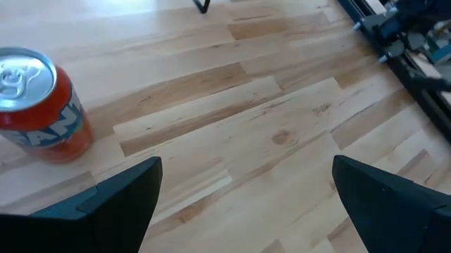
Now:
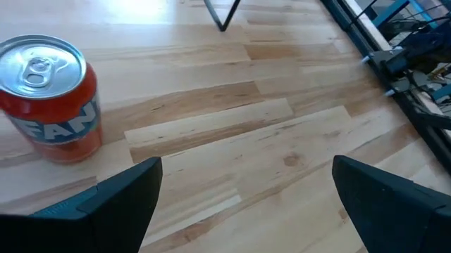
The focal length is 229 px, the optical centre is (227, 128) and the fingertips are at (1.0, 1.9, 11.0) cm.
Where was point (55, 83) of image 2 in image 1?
[29, 92]
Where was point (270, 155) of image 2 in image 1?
[259, 135]
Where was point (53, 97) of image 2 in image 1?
[30, 106]
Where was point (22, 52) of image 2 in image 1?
out of view
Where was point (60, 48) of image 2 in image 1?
[30, 57]
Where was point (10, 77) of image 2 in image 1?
out of view
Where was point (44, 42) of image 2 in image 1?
[13, 53]
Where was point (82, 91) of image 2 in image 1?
[56, 96]
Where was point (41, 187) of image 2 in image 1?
[40, 187]
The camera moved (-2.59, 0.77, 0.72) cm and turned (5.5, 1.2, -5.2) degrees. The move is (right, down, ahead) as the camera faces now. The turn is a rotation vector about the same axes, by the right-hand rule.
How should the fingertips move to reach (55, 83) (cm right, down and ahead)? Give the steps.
Same point in image 1: (29, 92)
Lens distortion: small
Corrected for the turn = (29, 92) rotated by (-5.5, -1.2, 5.2) degrees = (27, 96)
Disparity in x = 27 - 55 = -28 px
Pixels from centre = 27 - 227 = -200 px
Depth = (focal length * move right - pixels from centre * move ahead) / disparity = (229 * (-2.59) - (-200) * 0.72) / (-28) = (-593.11 - (-144)) / (-28) = -449.11 / (-28) = 16.0 cm
Right of the camera ~ -12.2 cm
Down from the camera ~ -3.2 cm
From the fingertips = (right, down, depth) - fingertips = (-12.2, -3.2, 16.0) - (1.0, 1.9, 11.0) = (-13.2, -5.1, 5.0) cm
Between the fingers? no
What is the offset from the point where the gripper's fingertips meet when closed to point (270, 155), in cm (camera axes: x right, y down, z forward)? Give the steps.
Same point in image 1: (259, 135)
Lens distortion: small, but the point shifts too little to triangulate reliably
Depth by eye ~ 34.9 cm
Right of the camera ~ 6.7 cm
Down from the camera ~ 4.2 cm
From the fingertips = (right, down, depth) - fingertips = (6.7, 4.2, 34.9) - (1.0, 1.9, 11.0) = (5.7, 2.3, 23.9) cm
Between the fingers? no
